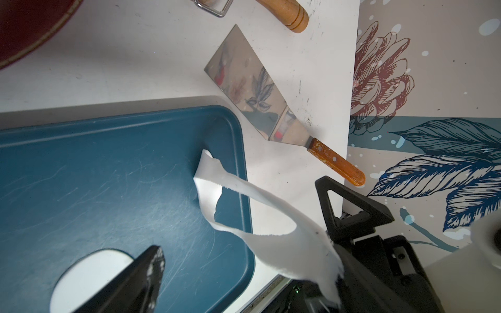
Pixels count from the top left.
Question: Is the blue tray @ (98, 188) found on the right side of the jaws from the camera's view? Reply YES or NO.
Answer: NO

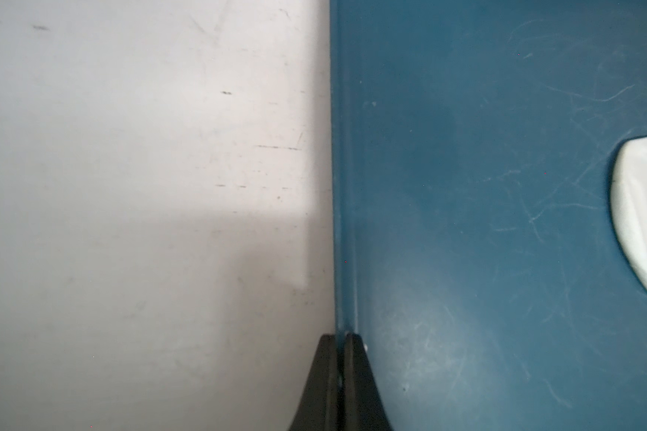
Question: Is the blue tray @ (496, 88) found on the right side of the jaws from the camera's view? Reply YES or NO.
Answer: YES

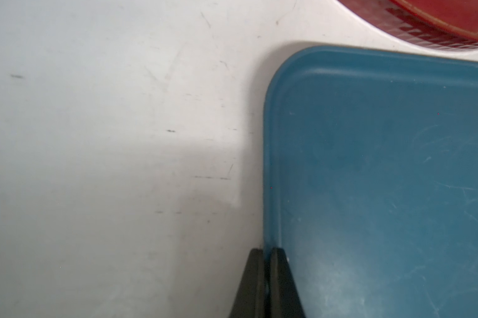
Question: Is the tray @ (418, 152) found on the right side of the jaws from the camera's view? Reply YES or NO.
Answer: YES

